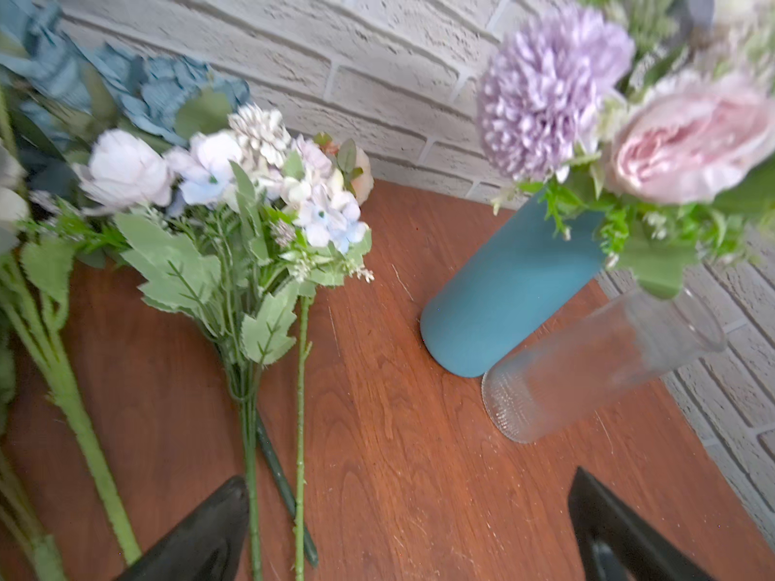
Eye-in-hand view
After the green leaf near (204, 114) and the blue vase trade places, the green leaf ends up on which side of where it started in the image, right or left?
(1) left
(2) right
(2)
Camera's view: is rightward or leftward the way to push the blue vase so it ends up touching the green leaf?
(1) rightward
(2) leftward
(2)
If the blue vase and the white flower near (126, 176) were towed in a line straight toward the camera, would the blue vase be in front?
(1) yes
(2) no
(2)
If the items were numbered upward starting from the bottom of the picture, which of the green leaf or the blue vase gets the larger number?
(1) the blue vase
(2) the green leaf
(2)
